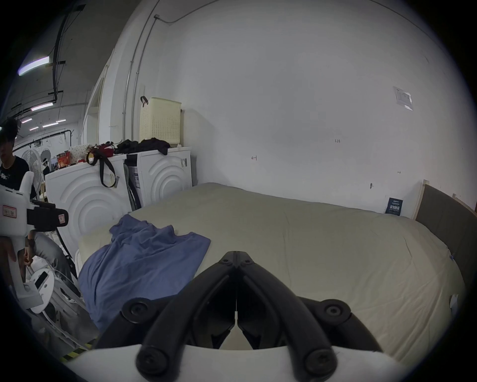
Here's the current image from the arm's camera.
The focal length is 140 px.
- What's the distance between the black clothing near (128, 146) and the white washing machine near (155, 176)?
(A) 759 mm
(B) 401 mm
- B
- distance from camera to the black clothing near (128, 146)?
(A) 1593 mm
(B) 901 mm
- B
